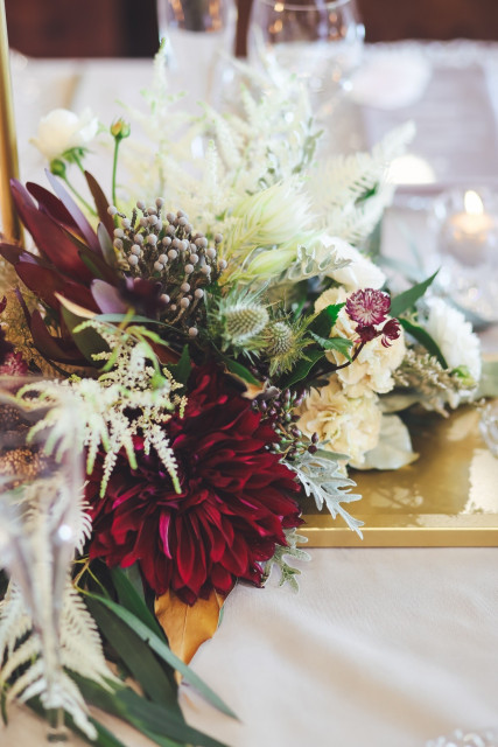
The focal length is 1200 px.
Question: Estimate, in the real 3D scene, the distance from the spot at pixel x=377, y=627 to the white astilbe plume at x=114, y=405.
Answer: 19 centimeters.

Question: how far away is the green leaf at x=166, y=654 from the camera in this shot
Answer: 61 centimeters.

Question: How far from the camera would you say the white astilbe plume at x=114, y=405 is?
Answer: 63 centimeters.

